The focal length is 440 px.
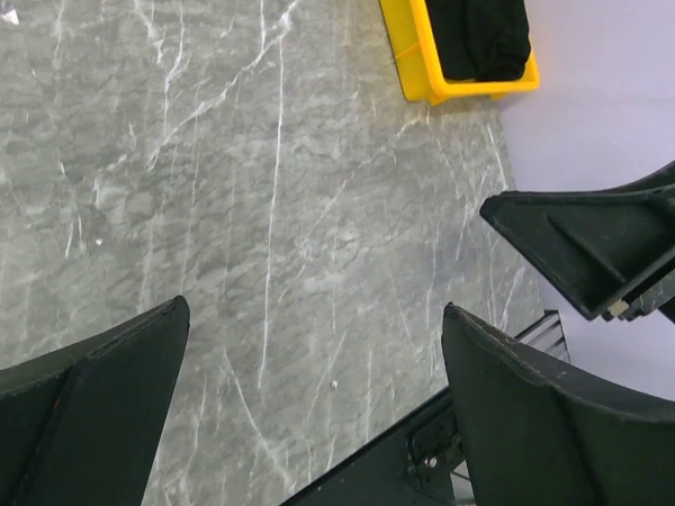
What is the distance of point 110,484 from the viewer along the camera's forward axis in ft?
0.321

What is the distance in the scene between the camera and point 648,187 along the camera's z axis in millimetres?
281

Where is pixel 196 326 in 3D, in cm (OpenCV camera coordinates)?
(-11.2, 5.9, 34.8)

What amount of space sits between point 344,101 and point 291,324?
24.5cm

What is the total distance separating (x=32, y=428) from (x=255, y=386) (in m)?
0.315

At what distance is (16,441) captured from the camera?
2.70 inches

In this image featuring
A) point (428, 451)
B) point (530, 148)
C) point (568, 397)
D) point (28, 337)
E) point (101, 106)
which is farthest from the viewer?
point (530, 148)

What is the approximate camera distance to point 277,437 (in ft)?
1.253

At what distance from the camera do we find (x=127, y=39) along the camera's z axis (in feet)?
1.112

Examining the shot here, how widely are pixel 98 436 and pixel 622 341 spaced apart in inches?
29.65

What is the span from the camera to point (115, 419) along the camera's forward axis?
0.325ft

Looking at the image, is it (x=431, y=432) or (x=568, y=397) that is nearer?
(x=568, y=397)

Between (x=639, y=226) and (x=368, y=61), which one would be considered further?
(x=368, y=61)

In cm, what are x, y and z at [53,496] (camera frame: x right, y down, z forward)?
(-5.2, 4.5, 7.8)

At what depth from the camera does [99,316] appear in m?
0.305

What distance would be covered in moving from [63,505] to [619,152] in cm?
69.5

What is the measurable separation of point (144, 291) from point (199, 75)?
0.616 ft

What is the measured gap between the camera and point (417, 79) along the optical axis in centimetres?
51.5

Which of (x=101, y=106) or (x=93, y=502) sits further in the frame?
(x=101, y=106)

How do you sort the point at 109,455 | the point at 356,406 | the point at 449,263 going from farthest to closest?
the point at 449,263 > the point at 356,406 > the point at 109,455

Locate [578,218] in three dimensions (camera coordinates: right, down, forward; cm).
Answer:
(12.1, -1.7, 22.1)

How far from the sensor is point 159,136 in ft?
1.135

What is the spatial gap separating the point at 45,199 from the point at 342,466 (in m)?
0.345
